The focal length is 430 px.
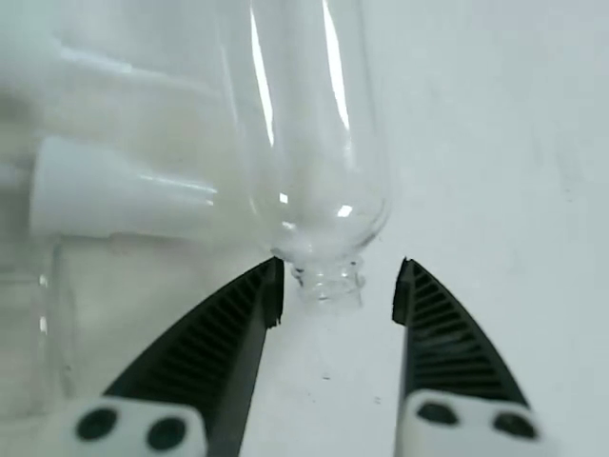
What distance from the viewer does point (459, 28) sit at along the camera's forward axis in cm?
21.9

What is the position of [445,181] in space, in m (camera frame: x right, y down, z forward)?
(0.066, -0.024, 0.215)

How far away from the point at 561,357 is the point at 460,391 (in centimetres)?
20.4

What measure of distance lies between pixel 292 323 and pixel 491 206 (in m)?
0.124

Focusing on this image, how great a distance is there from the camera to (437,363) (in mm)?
91

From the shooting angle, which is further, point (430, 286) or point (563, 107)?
point (563, 107)

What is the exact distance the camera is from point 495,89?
0.228 meters

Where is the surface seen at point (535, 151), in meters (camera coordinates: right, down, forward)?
(0.123, -0.043, 0.239)

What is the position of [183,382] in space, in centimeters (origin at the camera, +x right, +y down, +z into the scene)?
(-2.5, 2.9, 8.2)

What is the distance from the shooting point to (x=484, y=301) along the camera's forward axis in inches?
8.83

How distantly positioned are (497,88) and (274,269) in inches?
6.81

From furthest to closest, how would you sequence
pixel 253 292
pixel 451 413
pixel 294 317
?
pixel 294 317
pixel 253 292
pixel 451 413

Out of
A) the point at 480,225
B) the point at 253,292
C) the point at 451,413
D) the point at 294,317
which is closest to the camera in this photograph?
the point at 451,413

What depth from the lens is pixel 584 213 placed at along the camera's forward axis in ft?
0.834

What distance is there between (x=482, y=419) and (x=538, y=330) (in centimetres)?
19.2

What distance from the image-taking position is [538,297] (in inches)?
9.43

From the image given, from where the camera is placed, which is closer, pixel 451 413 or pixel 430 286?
pixel 451 413

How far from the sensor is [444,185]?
0.706 feet

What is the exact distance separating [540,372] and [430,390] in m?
0.195

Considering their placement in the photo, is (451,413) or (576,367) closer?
(451,413)

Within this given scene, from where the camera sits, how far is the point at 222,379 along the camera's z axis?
0.087m

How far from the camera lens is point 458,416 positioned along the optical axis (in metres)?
0.076

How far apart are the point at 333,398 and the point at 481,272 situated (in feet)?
0.328
